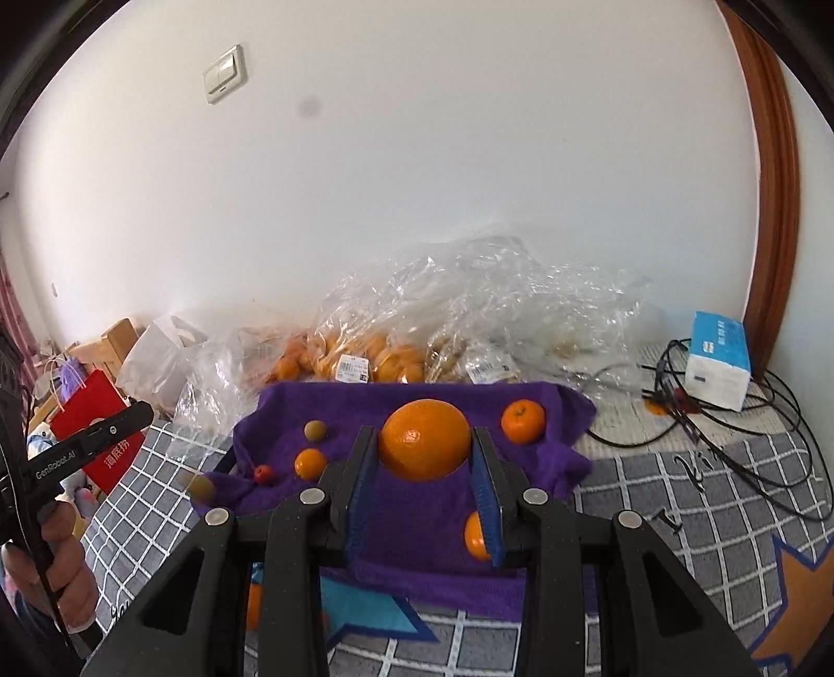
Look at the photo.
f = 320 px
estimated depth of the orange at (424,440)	10 centimetres
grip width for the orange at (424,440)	3 centimetres
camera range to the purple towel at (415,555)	21 centimetres
